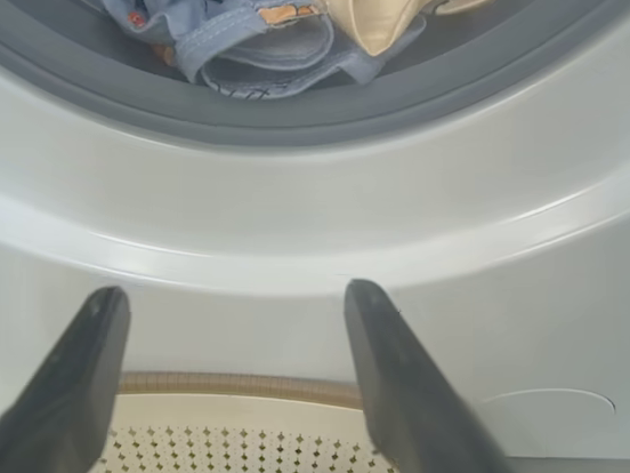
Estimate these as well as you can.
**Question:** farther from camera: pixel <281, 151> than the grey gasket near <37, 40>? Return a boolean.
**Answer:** true

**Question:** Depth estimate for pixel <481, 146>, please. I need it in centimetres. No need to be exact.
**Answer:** 25

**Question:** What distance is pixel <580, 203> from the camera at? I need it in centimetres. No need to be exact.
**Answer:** 26

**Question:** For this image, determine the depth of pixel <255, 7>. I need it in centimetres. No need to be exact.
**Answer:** 19

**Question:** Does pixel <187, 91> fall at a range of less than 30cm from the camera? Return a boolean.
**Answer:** true

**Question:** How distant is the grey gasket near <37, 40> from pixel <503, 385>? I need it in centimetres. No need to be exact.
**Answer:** 32

